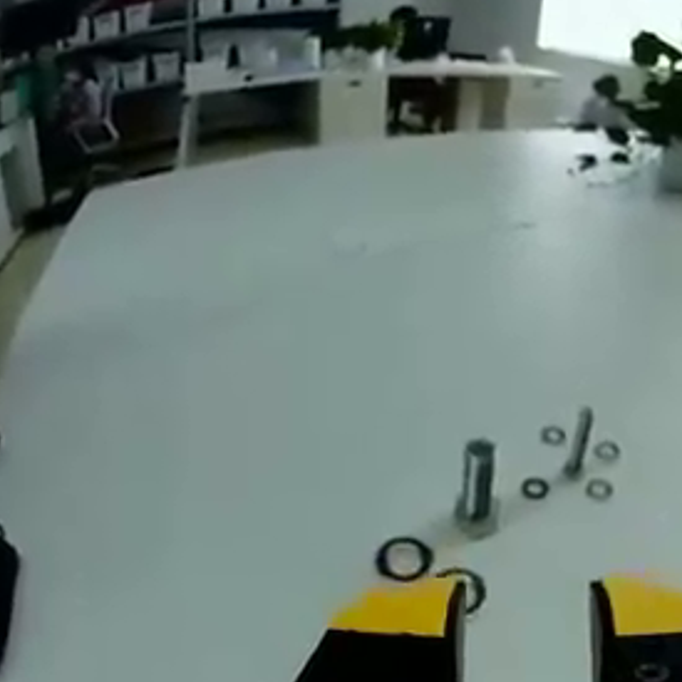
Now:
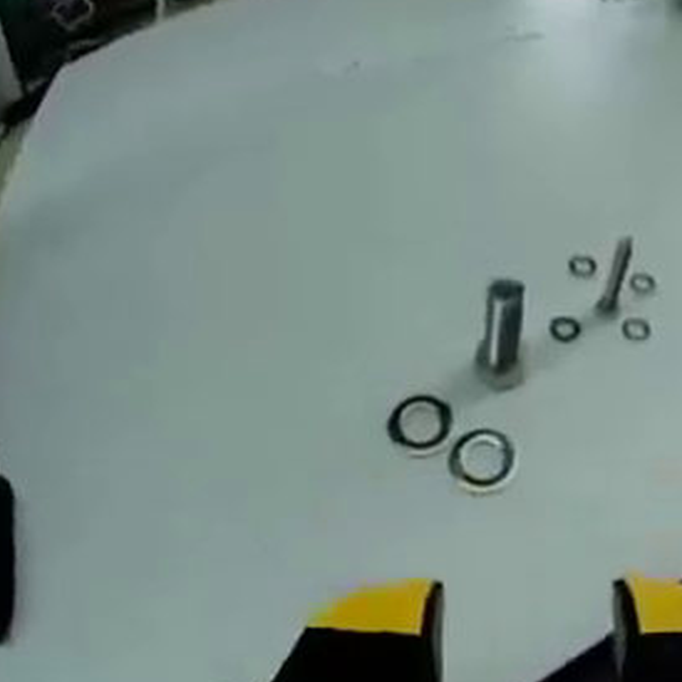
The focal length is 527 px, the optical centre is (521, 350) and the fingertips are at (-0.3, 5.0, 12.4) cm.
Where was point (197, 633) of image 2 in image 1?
out of view
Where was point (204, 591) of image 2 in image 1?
[192, 676]
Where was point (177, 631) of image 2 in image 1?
out of view
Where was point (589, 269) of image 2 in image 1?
[558, 437]
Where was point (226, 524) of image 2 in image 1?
[220, 624]
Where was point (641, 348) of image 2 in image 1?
[604, 505]
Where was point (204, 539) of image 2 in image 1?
[197, 633]
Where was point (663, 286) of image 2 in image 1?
[627, 453]
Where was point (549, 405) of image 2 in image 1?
[520, 551]
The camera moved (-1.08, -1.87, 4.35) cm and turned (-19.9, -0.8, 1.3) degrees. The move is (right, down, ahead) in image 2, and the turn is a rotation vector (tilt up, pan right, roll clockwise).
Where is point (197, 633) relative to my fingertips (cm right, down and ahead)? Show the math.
In image 1: out of view, so can't triangulate
Depth by eye: about 20.1 cm
Right of the camera: about -16.4 cm
Down from the camera: about 14.4 cm
Offset = (right, down, depth) - fingertips = (-16.4, 14.4, 20.1) - (-0.3, 5.0, 12.4) = (-16.1, 9.4, 7.7) cm
Is that point where the fingertips would close? no
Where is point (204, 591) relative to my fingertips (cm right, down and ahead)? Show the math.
In image 1: (192, 676)
Lens distortion: too large to triangulate
Depth by eye: about 21.4 cm
Right of the camera: about -16.3 cm
Down from the camera: about 12.4 cm
Offset = (right, down, depth) - fingertips = (-16.3, 12.4, 21.4) - (-0.3, 5.0, 12.4) = (-16.0, 7.4, 9.0) cm
Is that point where the fingertips would close? no
